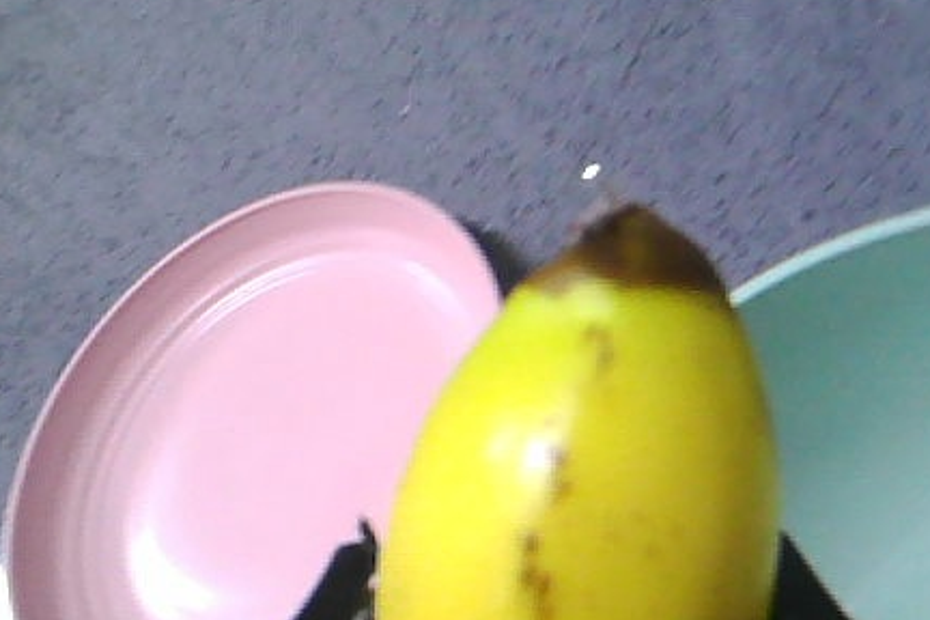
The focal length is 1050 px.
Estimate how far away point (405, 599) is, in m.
0.084
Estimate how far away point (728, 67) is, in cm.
39.1
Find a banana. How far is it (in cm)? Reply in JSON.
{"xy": [580, 552], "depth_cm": 7.7}
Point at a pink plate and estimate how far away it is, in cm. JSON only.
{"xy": [235, 416], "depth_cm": 39.8}
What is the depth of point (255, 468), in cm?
38.1
